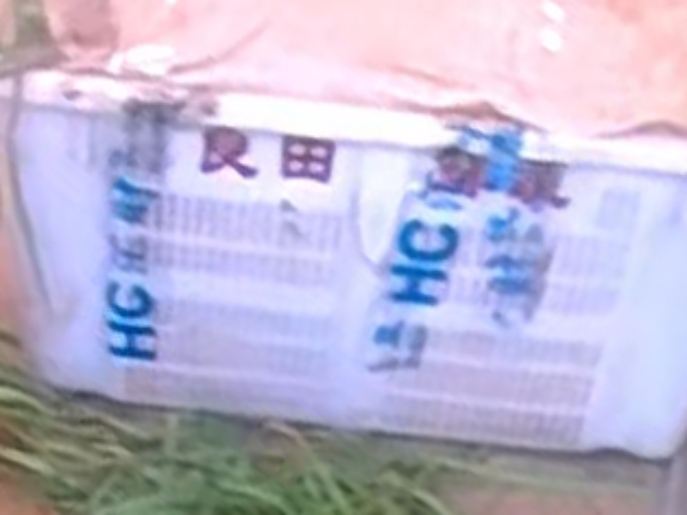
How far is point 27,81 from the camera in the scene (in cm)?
127.2

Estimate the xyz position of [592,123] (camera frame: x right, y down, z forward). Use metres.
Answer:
(0.190, -0.103, 1.276)

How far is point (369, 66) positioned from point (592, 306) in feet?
0.975

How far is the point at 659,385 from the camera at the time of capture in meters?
1.456

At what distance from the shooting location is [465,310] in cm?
140.9

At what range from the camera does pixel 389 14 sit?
1.345m

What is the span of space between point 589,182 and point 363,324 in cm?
24.0

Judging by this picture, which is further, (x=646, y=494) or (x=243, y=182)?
(x=646, y=494)

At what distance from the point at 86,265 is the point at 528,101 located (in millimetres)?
407

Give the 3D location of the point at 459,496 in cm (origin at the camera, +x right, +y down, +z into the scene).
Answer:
(10.2, 21.3, 146.4)

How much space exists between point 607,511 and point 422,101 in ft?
1.454

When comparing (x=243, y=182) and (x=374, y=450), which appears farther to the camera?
(x=374, y=450)

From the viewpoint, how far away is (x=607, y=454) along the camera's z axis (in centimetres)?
155.2

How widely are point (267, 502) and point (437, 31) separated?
0.413 metres

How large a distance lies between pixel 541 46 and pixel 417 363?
0.302 metres

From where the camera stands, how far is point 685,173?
1299 millimetres

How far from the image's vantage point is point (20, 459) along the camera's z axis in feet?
4.652

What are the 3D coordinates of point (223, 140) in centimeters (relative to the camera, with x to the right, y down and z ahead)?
(-9.6, -9.3, 130.4)

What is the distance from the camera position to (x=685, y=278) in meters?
1.375

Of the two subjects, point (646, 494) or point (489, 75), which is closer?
point (489, 75)

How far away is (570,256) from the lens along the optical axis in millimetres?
1366
